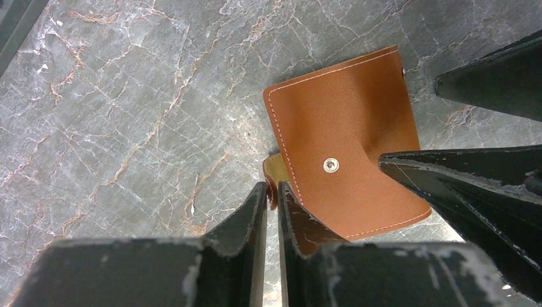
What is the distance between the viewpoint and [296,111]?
5.98 inches

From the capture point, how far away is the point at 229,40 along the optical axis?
0.542ft

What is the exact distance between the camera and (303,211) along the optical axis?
0.102 metres

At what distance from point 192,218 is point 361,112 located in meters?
0.141

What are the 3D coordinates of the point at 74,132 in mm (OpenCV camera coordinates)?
(-143, -15, 195)

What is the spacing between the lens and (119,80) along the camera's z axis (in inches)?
7.09

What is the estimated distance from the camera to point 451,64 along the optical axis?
0.156 metres

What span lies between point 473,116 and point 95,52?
23.8 cm

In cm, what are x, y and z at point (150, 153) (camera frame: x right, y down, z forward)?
(-8.8, -0.1, 19.3)

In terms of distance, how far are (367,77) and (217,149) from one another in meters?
0.104

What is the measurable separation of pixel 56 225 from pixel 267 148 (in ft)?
0.617

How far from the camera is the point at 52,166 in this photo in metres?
0.206

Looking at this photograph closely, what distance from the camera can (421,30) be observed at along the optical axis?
0.152 m

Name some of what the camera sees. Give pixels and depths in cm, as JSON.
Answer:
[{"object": "card holder", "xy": [345, 153], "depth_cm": 15.6}]

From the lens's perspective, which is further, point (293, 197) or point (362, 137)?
point (362, 137)

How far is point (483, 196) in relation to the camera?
0.323 feet

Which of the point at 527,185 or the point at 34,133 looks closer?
the point at 527,185

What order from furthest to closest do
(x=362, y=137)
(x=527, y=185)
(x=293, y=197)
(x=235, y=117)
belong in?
(x=235, y=117), (x=362, y=137), (x=293, y=197), (x=527, y=185)
